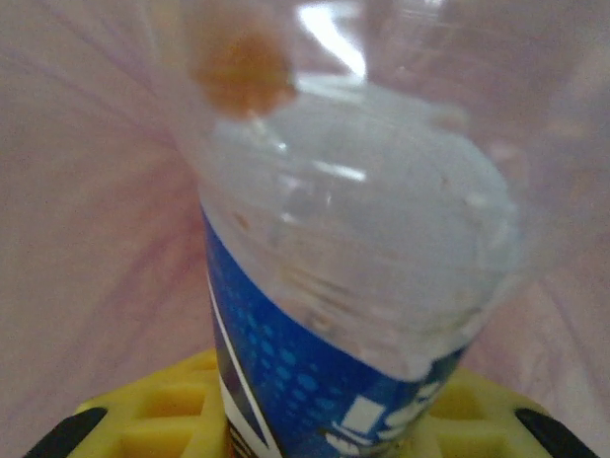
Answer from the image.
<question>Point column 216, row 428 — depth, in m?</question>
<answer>about 0.060m</answer>
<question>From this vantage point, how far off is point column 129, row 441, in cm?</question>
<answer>about 5.6cm</answer>
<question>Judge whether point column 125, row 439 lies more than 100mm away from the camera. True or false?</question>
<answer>false</answer>
